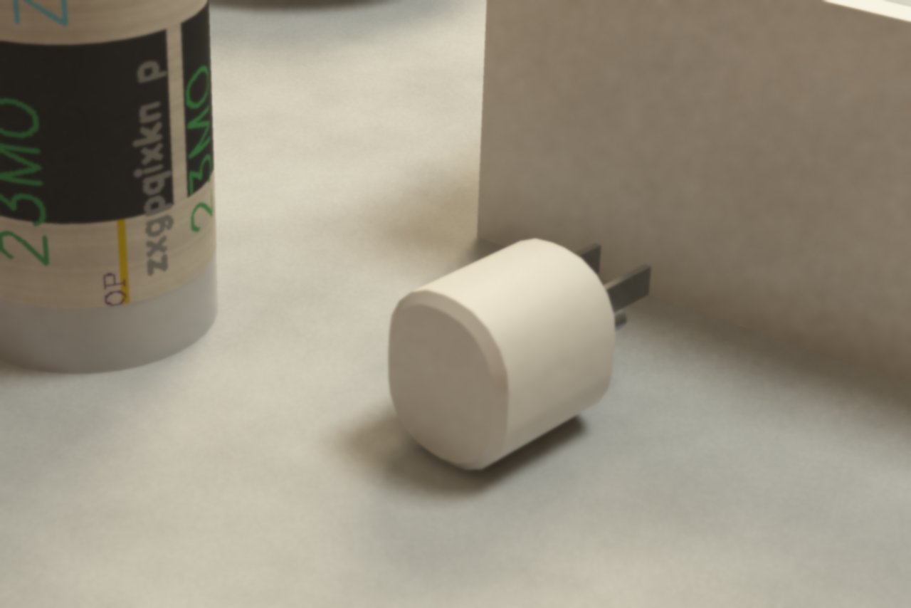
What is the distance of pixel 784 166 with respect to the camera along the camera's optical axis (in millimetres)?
392

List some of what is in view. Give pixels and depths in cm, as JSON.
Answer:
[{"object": "plug", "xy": [506, 349], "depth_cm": 34.4}]

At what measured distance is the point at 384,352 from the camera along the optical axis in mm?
399

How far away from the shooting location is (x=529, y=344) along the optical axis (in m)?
0.347

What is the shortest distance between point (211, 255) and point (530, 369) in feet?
0.278

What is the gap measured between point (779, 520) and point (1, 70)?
0.165 m

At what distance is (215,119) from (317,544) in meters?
0.190

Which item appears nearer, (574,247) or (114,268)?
(114,268)

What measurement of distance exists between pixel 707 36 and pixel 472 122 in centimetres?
12.4

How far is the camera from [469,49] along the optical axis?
21.72 inches

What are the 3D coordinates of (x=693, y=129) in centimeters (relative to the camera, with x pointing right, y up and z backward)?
(4.9, 3.6, -40.1)

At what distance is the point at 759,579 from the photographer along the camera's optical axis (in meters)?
0.334

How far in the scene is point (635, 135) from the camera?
0.410 meters

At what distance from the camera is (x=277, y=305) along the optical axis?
0.415 metres

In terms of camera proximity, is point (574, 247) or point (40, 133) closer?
point (40, 133)

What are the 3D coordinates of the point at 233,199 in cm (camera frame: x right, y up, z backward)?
(-5.3, 2.5, -46.0)

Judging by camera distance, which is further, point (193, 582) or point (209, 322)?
point (209, 322)

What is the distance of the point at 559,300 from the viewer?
0.355 m
